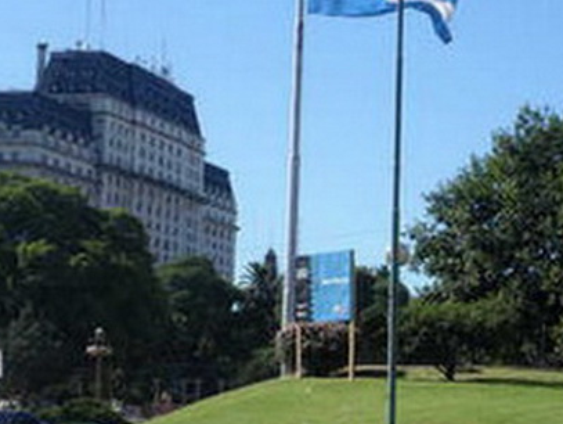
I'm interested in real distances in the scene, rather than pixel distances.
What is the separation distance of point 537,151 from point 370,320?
57.1 feet

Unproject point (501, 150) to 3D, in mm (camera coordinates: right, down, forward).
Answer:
(9112, -2548, 54271)

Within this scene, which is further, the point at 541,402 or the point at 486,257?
the point at 486,257

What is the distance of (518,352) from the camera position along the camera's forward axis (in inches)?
1712

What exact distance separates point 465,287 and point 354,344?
1794 cm

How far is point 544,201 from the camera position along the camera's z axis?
51670 millimetres

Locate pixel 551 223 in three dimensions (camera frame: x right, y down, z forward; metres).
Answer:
(10.46, 0.46, 50.85)

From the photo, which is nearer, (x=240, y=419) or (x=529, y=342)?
(x=240, y=419)

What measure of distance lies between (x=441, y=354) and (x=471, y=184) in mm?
19541

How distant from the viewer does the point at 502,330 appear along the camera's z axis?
3492cm

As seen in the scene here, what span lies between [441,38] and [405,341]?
862 cm

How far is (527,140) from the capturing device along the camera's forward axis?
5390 cm

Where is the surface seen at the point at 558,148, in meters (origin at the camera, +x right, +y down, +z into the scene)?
(11.35, -2.58, 53.70)

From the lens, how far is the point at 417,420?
2743 cm

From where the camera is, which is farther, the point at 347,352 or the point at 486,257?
the point at 486,257

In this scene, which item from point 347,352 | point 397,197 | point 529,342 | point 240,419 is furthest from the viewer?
point 529,342

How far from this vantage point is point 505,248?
5235 cm

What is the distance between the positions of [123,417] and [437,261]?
19.5 metres

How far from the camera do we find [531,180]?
53112 mm

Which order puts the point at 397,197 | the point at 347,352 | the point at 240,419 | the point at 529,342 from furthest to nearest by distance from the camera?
the point at 529,342 > the point at 347,352 > the point at 240,419 > the point at 397,197

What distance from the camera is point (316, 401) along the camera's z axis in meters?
30.6

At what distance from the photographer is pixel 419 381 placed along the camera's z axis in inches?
1347

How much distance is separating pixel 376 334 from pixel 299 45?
9.01 meters
